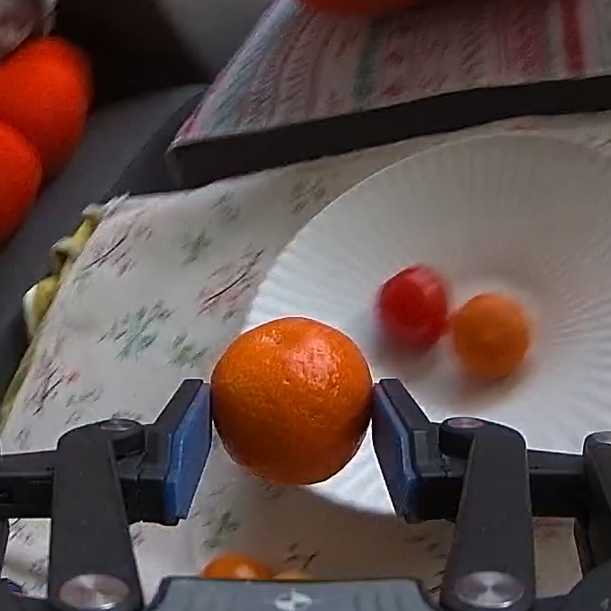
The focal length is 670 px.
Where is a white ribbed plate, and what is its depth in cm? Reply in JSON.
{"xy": [553, 224], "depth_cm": 31.4}
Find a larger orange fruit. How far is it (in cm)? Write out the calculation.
Pixel: (293, 382)
Endpoints: (257, 474), (322, 325)
Span in pixels = sqrt((322 - 257)**2 + (474 - 325)**2) = 163 px
Actual span ~ 3.5 cm
Depth = focal length * actual span / span in pixels = 670 * 3.5 / 163 = 14.4 cm
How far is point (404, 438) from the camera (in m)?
0.106
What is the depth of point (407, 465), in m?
0.098
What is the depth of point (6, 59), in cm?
62.7
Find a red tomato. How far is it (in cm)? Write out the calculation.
Pixel: (412, 305)
Endpoints: (413, 266), (413, 349)
Span in pixels = 349 - 266 = 83 px
Actual span ~ 4.0 cm
Depth = focal length * actual span / span in pixels = 670 * 4.0 / 83 = 32.3 cm
